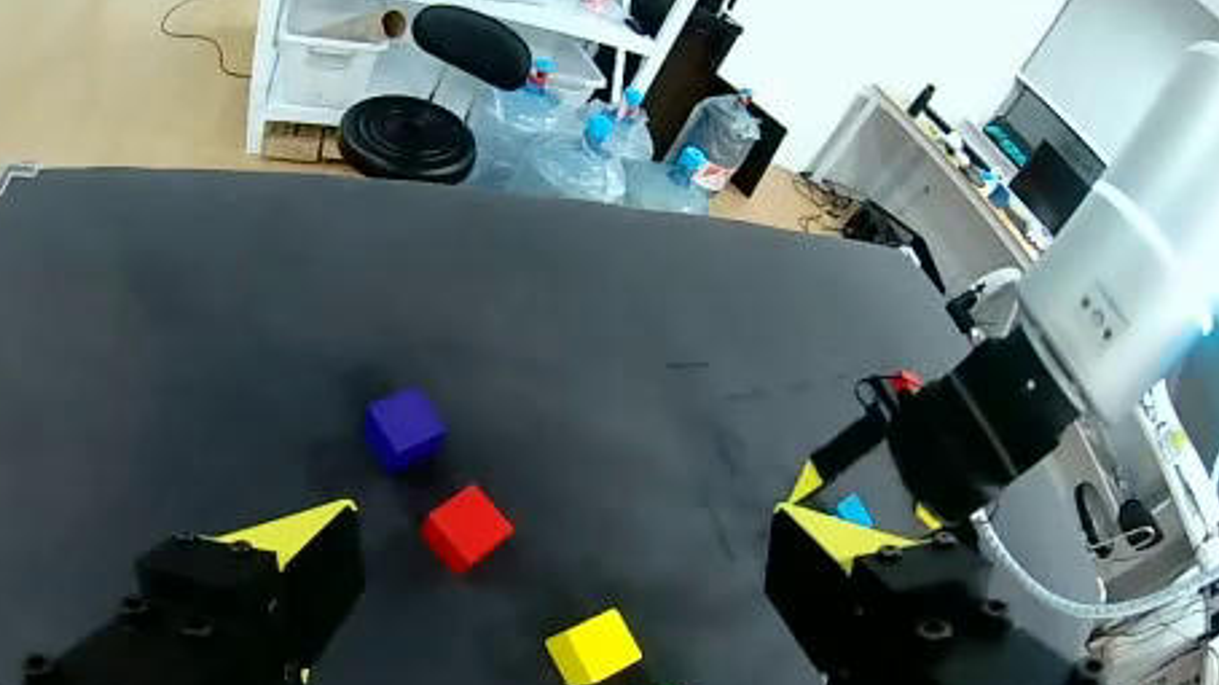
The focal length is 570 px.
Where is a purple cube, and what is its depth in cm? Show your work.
Position in the image: (404, 425)
Edge pixels: (387, 395), (419, 460)
Size in the image = sqrt((419 - 387)^2 + (460 - 395)^2) = 72 px
Real size: about 3.7 cm
Depth = focal length * real size / size in the image = 570 * 3.7 / 72 = 29.3 cm
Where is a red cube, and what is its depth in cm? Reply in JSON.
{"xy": [468, 527], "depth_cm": 24.8}
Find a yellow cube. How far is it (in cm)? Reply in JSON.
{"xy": [594, 648], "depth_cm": 22.8}
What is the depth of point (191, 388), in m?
0.255
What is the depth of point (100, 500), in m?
0.193
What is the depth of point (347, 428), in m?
0.284
